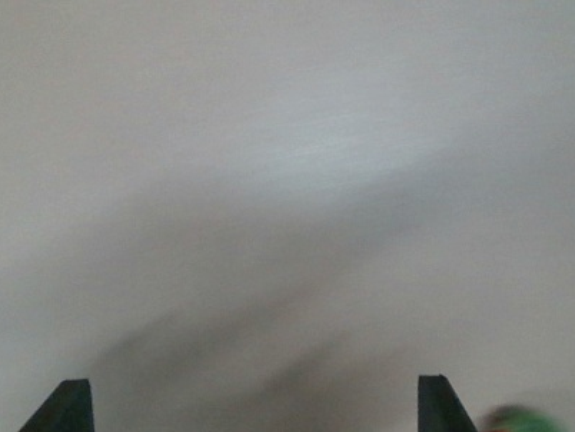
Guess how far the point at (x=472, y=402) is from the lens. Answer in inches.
About 10.2 inches.
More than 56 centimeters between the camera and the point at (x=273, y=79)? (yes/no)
No.
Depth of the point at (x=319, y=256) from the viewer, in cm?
About 25.5 centimeters.
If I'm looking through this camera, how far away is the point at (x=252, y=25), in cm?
About 25.3 centimeters.
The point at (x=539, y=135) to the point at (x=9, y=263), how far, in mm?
About 252 millimeters.
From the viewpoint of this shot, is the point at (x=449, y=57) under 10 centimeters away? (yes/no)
No.
